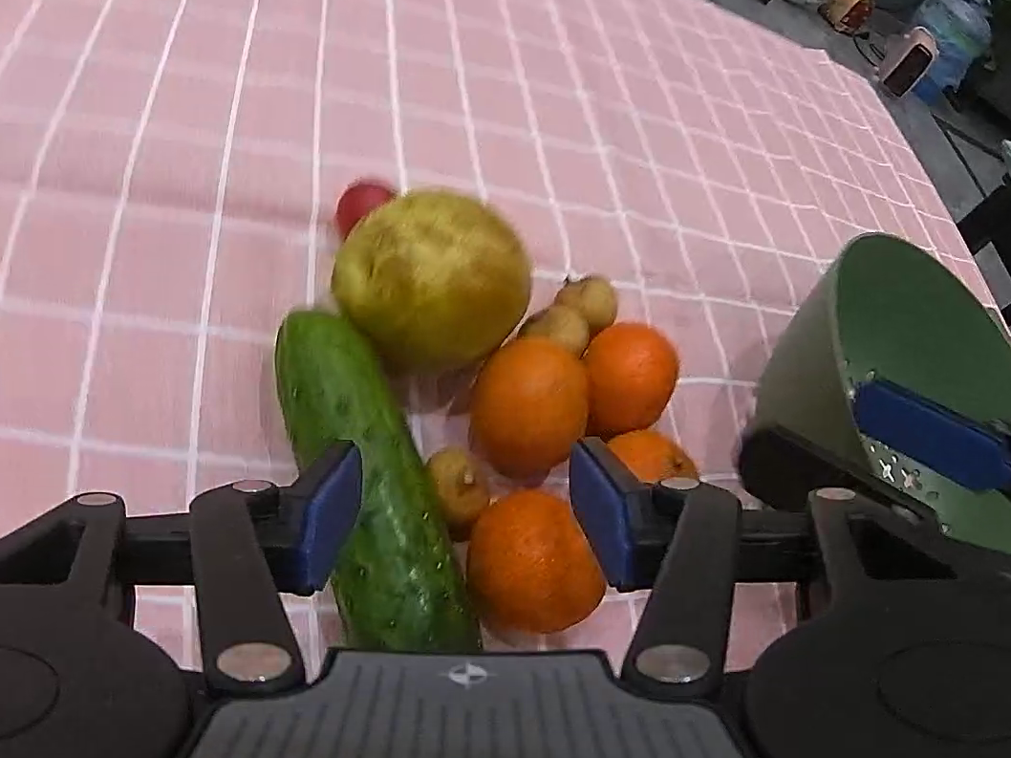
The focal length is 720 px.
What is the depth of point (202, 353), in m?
0.229
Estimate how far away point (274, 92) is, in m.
0.312
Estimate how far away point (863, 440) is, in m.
0.208
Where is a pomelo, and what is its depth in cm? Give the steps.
Pixel: (431, 277)
Edges: (375, 209), (494, 349)
Apparent size = √((494 - 375)² + (349 - 209)²) = 184 px
Real size ≈ 5.8 cm
Depth = focal length · real size / apparent size = 720 · 5.8 / 184 = 22.7 cm
